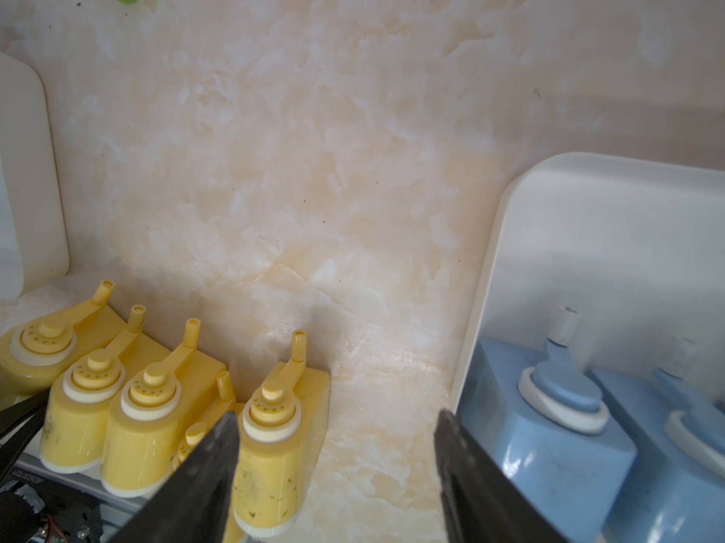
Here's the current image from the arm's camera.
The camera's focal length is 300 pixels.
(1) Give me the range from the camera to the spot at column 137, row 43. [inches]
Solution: approximately 8.0 in
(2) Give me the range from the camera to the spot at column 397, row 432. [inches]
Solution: approximately 9.9 in
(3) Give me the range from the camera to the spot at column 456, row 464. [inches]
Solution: approximately 3.3 in
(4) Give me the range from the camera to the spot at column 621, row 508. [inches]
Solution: approximately 6.6 in
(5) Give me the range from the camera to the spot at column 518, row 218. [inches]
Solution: approximately 7.7 in
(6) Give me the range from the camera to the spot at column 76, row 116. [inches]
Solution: approximately 8.8 in
